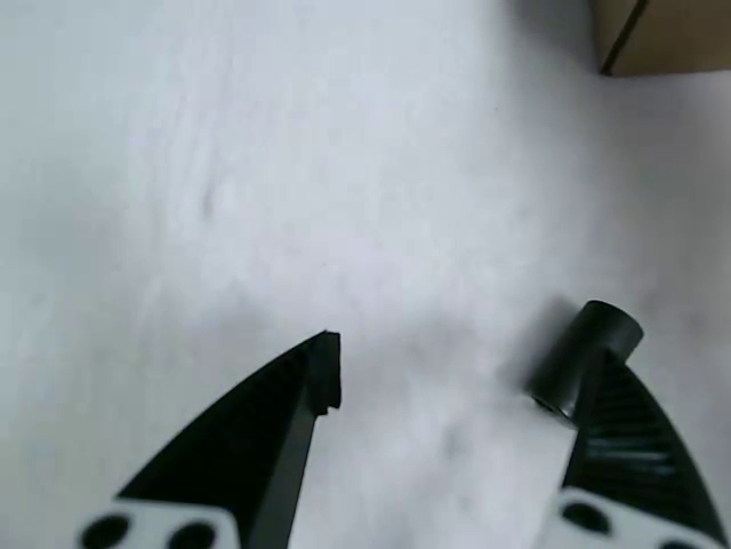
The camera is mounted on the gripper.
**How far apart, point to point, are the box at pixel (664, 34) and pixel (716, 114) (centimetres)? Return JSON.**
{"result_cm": 3.5}

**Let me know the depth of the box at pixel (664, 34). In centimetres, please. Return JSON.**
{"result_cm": 16.8}

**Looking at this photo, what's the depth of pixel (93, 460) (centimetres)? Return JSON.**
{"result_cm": 15.9}

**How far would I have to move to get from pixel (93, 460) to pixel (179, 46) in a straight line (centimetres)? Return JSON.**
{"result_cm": 15.4}

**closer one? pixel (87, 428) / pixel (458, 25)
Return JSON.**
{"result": "pixel (87, 428)"}

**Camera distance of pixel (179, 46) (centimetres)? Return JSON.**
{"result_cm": 20.5}

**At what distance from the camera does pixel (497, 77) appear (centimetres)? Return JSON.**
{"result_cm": 18.9}

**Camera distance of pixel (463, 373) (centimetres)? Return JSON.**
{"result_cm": 15.8}

